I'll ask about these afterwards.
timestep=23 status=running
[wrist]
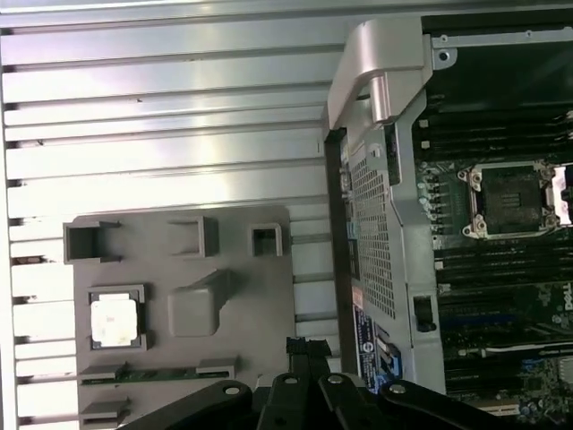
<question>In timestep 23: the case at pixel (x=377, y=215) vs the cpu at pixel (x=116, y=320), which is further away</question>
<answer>cpu</answer>
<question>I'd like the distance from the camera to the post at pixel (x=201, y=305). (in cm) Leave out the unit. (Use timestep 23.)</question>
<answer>21.5</answer>
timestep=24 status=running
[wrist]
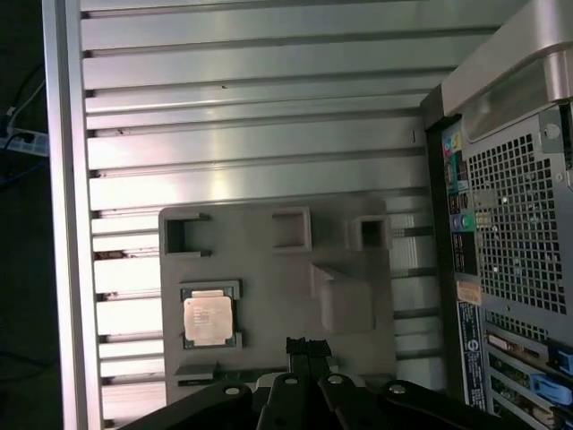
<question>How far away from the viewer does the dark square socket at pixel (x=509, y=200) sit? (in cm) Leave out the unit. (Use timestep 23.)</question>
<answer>35.0</answer>
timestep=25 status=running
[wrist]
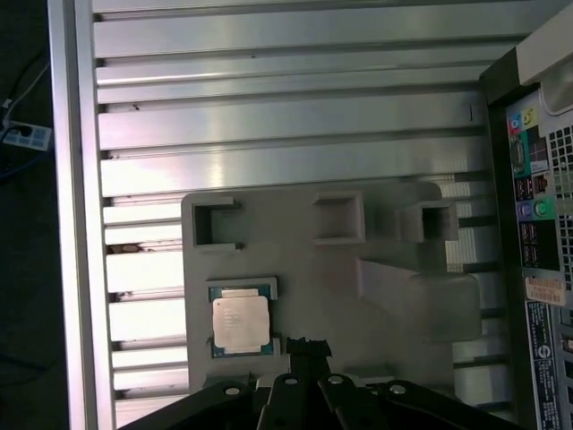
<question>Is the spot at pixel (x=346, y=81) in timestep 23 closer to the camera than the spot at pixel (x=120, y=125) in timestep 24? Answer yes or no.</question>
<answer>yes</answer>
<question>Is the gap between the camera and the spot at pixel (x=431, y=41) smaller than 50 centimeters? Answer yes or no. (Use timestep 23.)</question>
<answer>yes</answer>
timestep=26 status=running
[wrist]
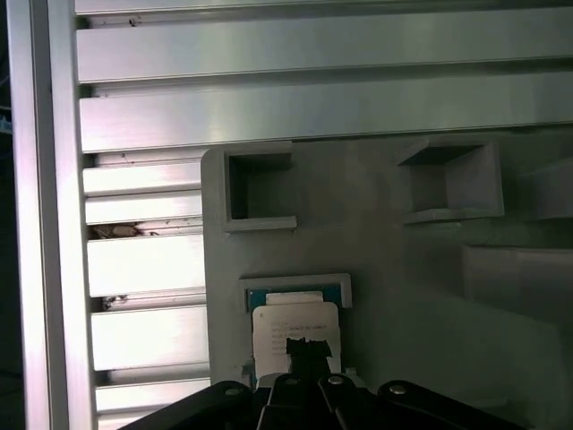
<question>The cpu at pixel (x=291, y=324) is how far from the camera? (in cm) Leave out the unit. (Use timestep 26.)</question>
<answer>17.5</answer>
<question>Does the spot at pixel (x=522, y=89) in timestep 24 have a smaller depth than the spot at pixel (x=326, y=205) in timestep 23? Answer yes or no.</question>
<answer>yes</answer>
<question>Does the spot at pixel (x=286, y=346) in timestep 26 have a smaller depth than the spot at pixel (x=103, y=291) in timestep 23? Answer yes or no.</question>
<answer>yes</answer>
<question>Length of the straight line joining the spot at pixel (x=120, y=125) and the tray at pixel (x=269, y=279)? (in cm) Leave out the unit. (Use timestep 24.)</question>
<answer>20.8</answer>
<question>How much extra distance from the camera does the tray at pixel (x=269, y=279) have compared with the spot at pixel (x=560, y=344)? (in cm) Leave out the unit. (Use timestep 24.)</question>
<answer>12.7</answer>
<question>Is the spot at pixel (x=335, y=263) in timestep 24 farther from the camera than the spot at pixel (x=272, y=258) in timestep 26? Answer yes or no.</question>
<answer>yes</answer>
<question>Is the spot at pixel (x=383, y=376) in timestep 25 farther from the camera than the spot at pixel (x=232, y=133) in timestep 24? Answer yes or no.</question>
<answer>no</answer>
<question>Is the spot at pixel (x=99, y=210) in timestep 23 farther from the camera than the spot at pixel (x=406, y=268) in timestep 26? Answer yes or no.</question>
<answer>yes</answer>
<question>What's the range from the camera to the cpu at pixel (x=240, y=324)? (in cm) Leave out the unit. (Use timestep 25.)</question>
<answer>27.2</answer>
